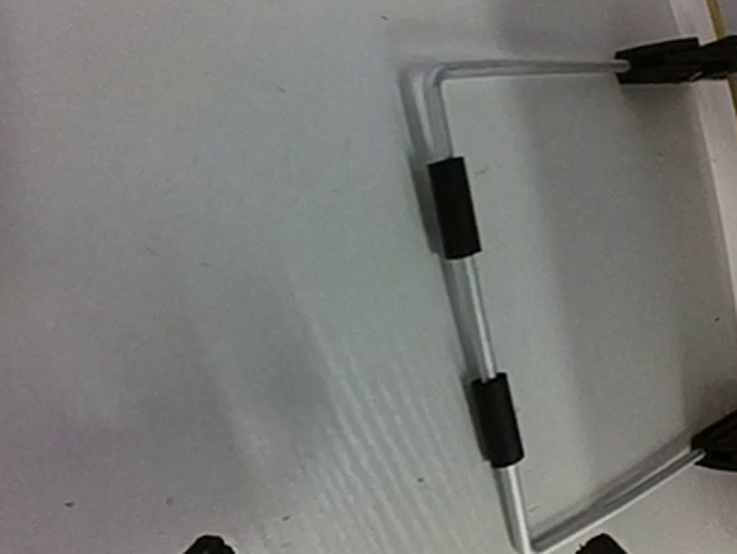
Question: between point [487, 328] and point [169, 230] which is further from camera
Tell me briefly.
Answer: Point [487, 328] sits farther back.

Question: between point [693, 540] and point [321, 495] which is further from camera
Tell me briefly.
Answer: Point [693, 540] sits farther back.

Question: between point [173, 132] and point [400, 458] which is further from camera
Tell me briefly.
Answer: Point [400, 458] sits farther back.

